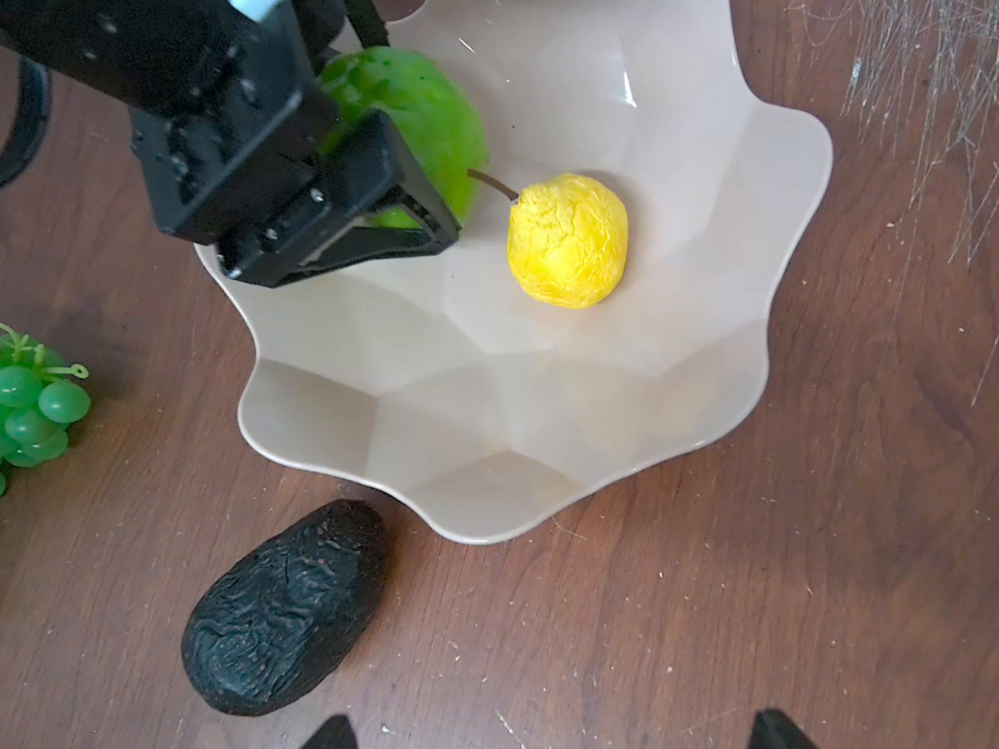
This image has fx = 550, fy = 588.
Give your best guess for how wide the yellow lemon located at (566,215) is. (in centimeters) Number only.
5.0

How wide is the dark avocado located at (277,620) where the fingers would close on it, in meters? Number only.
0.054

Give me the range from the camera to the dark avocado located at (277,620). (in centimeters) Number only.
20.7

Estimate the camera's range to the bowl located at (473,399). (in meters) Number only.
0.252

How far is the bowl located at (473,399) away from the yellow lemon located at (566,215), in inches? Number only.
3.3

